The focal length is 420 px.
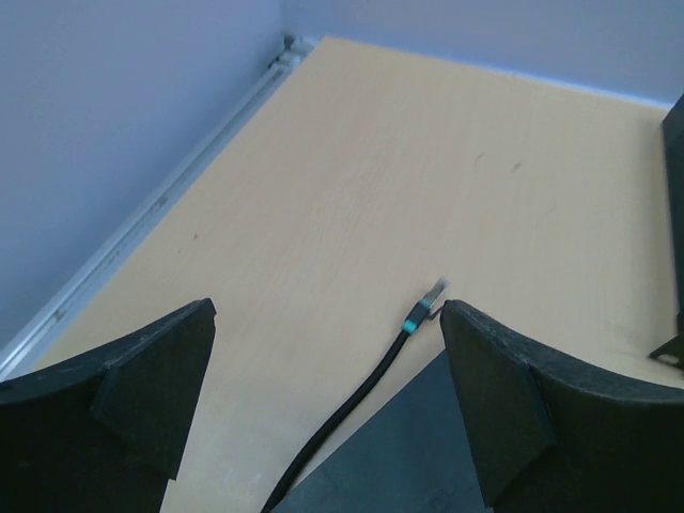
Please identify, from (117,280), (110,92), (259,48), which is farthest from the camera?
(259,48)

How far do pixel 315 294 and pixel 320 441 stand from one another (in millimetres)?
96

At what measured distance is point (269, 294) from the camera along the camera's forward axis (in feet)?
0.93

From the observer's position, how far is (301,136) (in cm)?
38.8

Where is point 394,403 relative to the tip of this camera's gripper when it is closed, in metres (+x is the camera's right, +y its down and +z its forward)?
(0.032, 0.057, 0.069)

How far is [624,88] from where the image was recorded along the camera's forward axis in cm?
43.5

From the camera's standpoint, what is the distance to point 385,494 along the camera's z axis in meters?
0.19

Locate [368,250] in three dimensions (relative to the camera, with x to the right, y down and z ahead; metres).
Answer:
(0.017, -0.009, 0.307)

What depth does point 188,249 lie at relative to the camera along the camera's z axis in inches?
12.08

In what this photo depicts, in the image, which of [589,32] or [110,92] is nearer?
[110,92]

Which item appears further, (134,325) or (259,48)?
(259,48)

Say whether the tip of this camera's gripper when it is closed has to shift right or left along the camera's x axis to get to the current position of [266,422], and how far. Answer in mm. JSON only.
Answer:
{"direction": "left", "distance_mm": 38}

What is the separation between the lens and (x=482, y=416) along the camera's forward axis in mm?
110

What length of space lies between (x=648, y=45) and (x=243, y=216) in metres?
0.42

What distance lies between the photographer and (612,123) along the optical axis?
404 mm

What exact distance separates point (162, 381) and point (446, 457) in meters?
0.15

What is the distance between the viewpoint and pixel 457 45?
18.36 inches

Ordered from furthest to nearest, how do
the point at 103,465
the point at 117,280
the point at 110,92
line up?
the point at 110,92, the point at 117,280, the point at 103,465

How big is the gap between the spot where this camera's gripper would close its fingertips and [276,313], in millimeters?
133

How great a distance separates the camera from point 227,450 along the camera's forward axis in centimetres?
22.5

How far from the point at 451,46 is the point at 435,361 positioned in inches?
15.32

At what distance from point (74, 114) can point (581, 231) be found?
1.273ft

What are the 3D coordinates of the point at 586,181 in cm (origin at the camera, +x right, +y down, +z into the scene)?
(20.6, -7.0, 35.4)

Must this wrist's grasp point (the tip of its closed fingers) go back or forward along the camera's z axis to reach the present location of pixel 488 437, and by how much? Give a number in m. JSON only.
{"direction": "back", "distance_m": 0.043}

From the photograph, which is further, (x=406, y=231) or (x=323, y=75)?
(x=323, y=75)

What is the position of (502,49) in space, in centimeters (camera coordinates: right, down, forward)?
(17.2, -23.2, 45.1)

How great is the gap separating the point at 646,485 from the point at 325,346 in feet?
0.70
